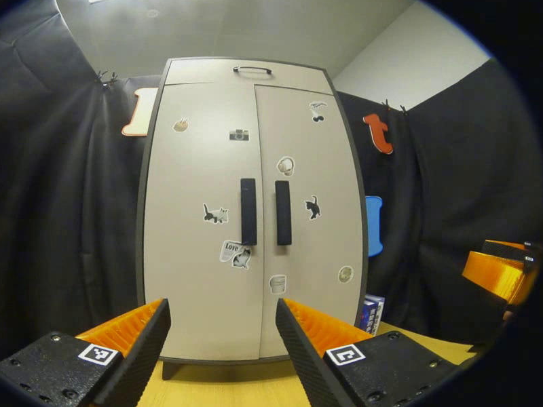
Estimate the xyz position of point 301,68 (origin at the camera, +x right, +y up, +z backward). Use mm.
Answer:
(117, 453, -533)

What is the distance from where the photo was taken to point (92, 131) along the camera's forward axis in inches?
24.11

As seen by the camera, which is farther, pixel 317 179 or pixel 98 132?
pixel 98 132

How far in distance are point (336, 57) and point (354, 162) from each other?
5.731 feet

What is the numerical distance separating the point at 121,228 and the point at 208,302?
0.524 meters

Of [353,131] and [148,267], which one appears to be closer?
[148,267]

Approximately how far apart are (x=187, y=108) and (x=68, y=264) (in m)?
0.657

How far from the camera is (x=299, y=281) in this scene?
40.1 cm

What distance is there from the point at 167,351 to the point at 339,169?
574 mm

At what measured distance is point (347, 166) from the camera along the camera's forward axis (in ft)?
1.551

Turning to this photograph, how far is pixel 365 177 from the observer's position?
92.0 centimetres

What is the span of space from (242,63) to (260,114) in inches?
9.26

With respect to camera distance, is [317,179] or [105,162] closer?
[317,179]

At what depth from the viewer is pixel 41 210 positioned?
355mm

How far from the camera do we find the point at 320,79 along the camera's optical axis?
21.31 inches

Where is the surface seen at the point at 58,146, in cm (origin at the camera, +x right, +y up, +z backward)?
(-67.2, 22.7, -42.1)

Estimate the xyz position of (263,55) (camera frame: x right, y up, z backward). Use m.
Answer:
(0.025, 1.482, -1.503)

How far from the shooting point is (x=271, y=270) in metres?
0.387

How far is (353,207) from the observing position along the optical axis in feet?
1.498

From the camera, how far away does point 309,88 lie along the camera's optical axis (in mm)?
516

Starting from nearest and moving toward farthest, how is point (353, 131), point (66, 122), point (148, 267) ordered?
point (148, 267)
point (66, 122)
point (353, 131)

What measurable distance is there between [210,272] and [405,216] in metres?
0.924

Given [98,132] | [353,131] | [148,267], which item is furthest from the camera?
[353,131]
